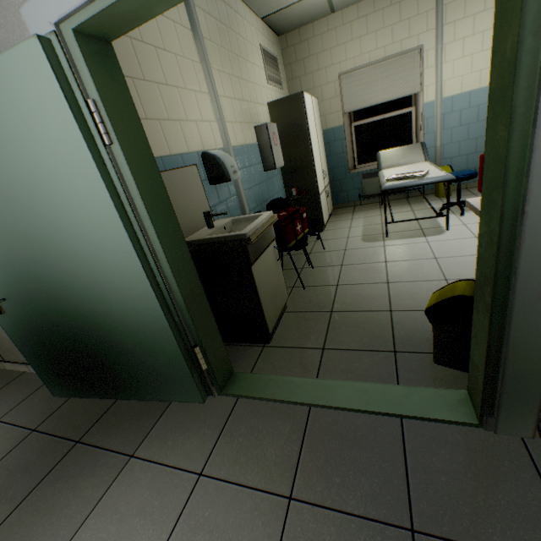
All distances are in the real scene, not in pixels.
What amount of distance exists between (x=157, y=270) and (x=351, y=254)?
8.75ft

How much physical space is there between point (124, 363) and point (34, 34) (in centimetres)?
177

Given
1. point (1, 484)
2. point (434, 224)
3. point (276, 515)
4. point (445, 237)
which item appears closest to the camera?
point (276, 515)

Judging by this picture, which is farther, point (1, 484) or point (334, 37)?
point (334, 37)

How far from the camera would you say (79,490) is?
151 cm

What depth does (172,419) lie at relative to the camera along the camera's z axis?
180 cm

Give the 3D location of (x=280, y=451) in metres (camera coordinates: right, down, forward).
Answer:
(0.05, 0.97, 1.44)

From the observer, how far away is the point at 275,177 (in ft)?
14.1

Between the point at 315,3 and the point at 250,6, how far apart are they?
43.3 inches

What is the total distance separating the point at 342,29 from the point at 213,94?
141 inches

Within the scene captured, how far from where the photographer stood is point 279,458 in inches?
55.6

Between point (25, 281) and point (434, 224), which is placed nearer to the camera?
point (25, 281)

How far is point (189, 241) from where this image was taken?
2.04m

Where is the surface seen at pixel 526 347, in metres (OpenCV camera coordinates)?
(1.00, 0.30, 1.06)

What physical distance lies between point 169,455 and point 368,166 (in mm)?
5620

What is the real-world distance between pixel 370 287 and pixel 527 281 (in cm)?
176

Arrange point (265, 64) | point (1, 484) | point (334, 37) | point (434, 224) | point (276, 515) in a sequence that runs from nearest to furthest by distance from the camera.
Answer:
point (276, 515) < point (1, 484) < point (434, 224) < point (265, 64) < point (334, 37)

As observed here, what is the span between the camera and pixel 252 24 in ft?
12.6

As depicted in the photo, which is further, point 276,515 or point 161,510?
point 161,510

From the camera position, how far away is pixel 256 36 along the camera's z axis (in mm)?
3955

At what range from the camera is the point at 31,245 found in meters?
1.55

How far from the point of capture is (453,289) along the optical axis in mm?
1544

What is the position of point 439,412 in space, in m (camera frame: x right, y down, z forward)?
(0.88, 0.74, 1.41)
